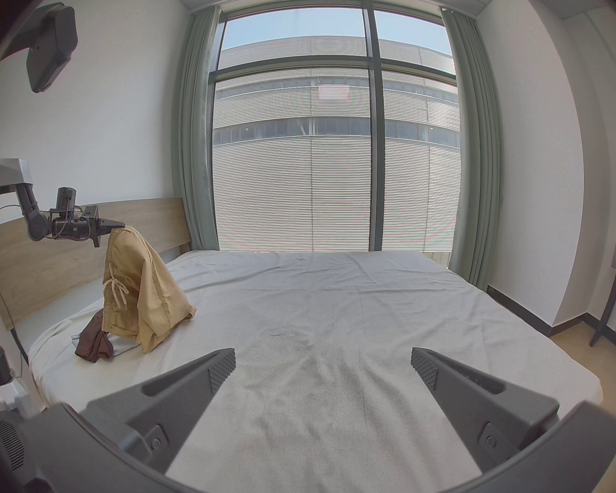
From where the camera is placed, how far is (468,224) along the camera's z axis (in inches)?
47.63

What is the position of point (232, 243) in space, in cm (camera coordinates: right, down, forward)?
(-67.8, -2.8, 165.7)

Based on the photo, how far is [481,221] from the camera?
3.839 ft

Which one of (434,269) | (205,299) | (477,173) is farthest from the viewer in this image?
(477,173)

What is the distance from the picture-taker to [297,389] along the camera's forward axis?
34.8cm

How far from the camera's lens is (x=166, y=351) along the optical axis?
0.44 metres

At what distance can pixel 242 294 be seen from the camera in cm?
80.5

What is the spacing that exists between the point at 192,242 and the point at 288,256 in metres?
0.91

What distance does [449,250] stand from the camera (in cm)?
139.6

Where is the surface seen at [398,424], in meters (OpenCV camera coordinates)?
(0.157, 0.319, 0.233)

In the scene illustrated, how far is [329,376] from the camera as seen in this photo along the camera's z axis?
37.4 centimetres

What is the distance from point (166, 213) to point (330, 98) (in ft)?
5.33

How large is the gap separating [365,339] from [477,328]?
1.254 feet

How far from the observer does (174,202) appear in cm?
138.5

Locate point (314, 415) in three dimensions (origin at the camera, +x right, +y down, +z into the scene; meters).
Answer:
(0.006, 0.320, 0.284)

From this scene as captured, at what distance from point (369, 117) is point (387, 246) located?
1.10 metres

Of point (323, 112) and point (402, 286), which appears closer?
point (402, 286)

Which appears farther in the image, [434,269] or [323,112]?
[323,112]

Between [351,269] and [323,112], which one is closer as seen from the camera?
[351,269]

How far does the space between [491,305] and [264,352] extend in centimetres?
86.6

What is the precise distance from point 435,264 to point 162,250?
1932 millimetres

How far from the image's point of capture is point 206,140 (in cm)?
138.6

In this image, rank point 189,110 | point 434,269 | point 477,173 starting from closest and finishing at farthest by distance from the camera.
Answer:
1. point 434,269
2. point 477,173
3. point 189,110
